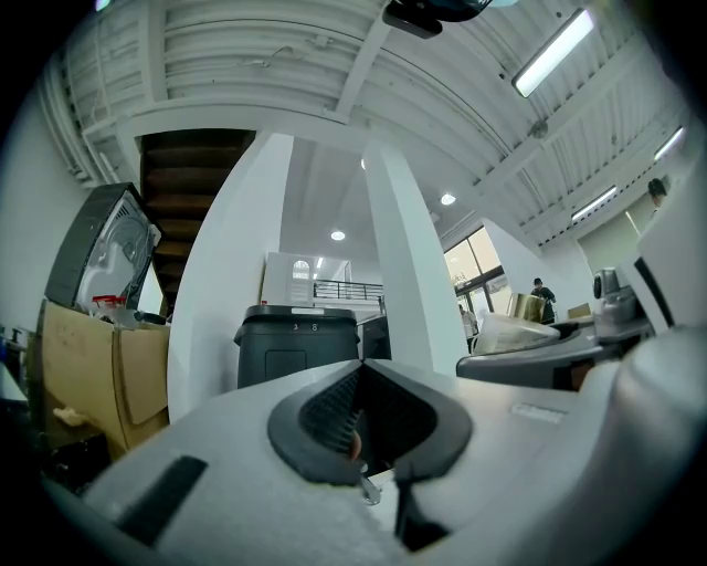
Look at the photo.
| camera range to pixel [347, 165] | 4.21 m |
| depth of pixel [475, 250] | 5.45 m |
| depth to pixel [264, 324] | 0.61 m |
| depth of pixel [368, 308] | 5.62 m |
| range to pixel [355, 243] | 6.73 m |
